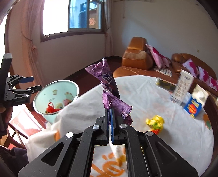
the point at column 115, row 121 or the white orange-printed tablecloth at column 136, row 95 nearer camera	the point at column 115, row 121
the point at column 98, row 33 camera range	1861 mm
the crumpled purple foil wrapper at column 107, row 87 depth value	152 mm
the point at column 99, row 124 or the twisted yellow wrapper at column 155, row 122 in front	the point at column 99, row 124
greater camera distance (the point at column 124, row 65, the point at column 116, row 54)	the point at column 116, row 54
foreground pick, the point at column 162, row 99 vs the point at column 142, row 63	the point at column 162, row 99
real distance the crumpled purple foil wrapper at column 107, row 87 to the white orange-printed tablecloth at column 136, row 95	182 mm
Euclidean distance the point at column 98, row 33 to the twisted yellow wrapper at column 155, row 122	2320 mm
